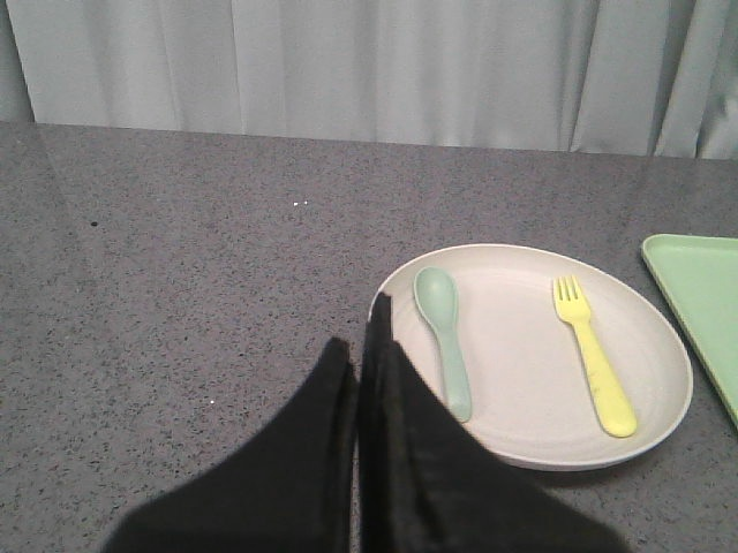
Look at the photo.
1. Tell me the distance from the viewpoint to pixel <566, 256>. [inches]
Approx. 21in
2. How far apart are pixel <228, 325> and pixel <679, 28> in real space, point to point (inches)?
Approx. 24in
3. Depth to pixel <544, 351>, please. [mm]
Approx. 434mm
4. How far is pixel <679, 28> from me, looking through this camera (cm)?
Approx. 66cm
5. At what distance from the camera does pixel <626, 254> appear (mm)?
Approx. 549mm
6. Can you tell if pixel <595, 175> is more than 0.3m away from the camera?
Yes
